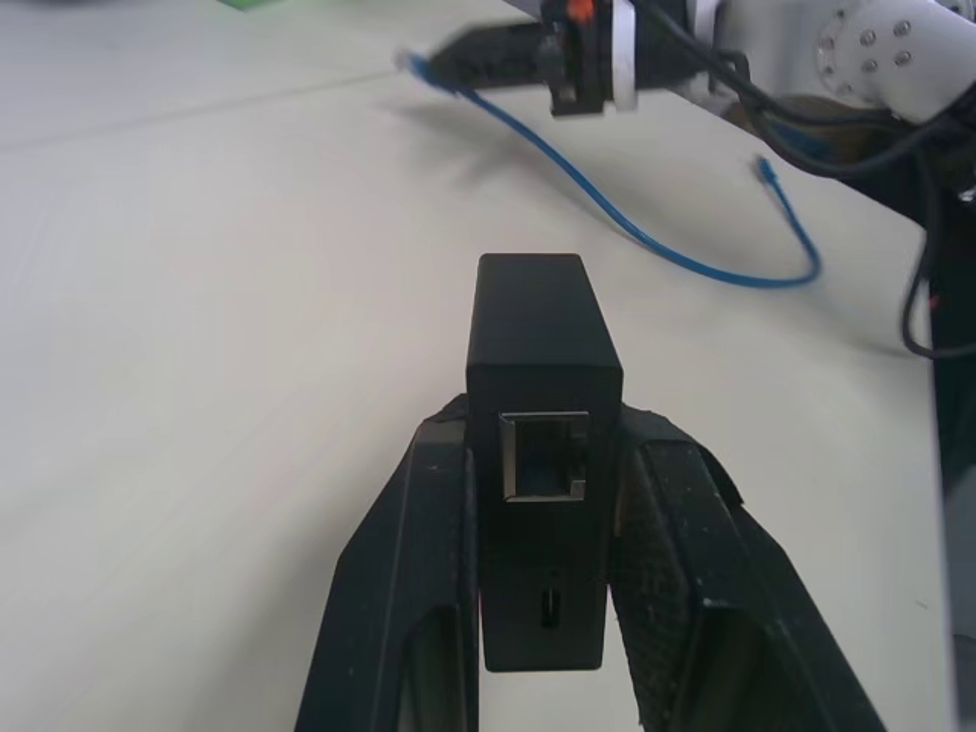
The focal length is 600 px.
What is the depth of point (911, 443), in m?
0.292
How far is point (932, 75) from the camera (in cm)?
25.6
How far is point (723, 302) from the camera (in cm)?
33.1
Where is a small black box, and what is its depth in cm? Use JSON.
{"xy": [543, 366], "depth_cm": 7.3}
